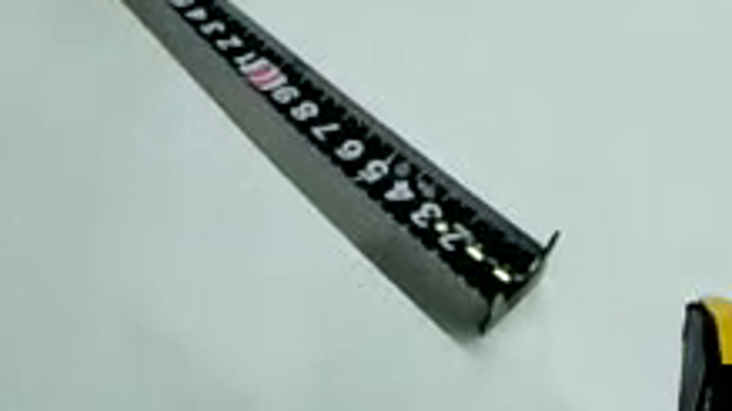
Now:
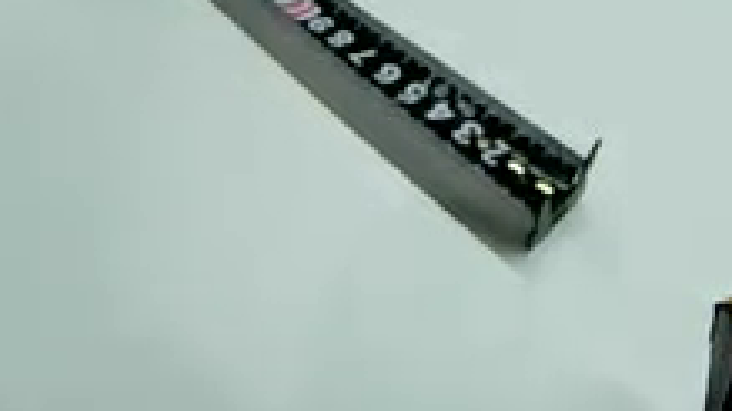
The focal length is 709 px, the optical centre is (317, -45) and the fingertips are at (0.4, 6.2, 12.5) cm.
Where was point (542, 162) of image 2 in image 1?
[499, 249]
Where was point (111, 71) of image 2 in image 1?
[78, 131]
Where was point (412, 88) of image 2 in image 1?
[374, 166]
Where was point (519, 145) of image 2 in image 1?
[478, 230]
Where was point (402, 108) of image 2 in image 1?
[362, 188]
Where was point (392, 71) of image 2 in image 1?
[354, 148]
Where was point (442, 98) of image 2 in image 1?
[403, 178]
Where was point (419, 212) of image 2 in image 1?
[376, 287]
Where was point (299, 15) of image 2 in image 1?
[264, 83]
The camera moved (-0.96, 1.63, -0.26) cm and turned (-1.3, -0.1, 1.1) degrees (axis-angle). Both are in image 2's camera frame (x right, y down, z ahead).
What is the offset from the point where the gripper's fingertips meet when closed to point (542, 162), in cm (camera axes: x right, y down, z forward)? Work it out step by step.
Match in image 1: (499, 249)
Lens distortion: too large to triangulate
Depth ≈ 16.8 cm
Right of the camera ≈ 5.7 cm
Down from the camera ≈ 5.3 cm
Offset = (right, down, depth) − fingertips = (5.7, 5.3, 16.8) − (0.4, 6.2, 12.5) = (5.3, -0.9, 4.3) cm
Between the fingers? no
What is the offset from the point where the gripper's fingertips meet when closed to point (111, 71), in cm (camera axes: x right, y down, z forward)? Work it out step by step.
Match in image 1: (78, 131)
Lens distortion: too large to triangulate
Depth ≈ 22.2 cm
Right of the camera ≈ -6.7 cm
Down from the camera ≈ 3.8 cm
Offset = (right, down, depth) − fingertips = (-6.7, 3.8, 22.2) − (0.4, 6.2, 12.5) = (-7.1, -2.4, 9.7) cm
Between the fingers? no
